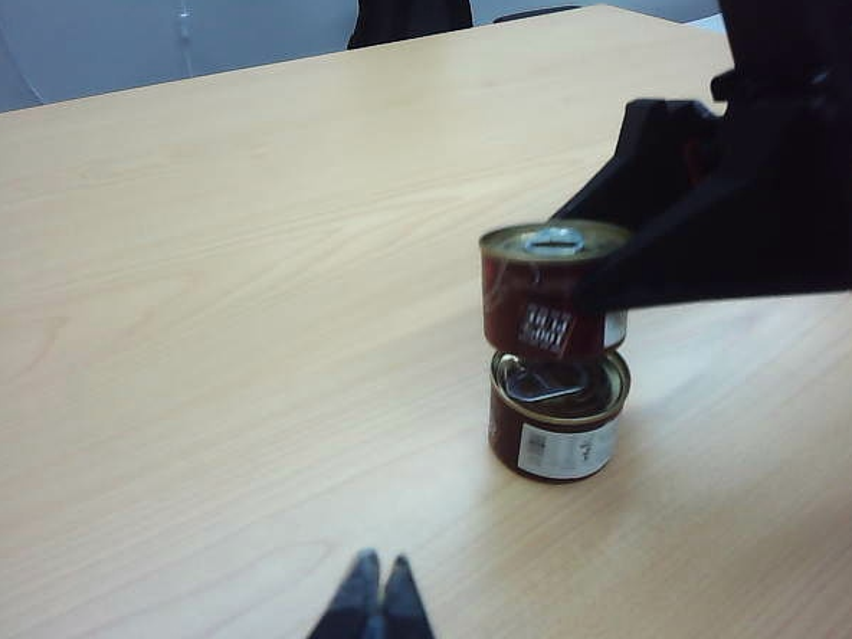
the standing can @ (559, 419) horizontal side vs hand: right
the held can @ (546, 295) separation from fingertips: 5.5 inches
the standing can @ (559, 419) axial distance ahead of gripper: 5.0 inches
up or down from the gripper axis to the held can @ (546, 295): down
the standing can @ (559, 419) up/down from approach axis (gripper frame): down by 2.7 inches
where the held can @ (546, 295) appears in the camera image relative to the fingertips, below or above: above
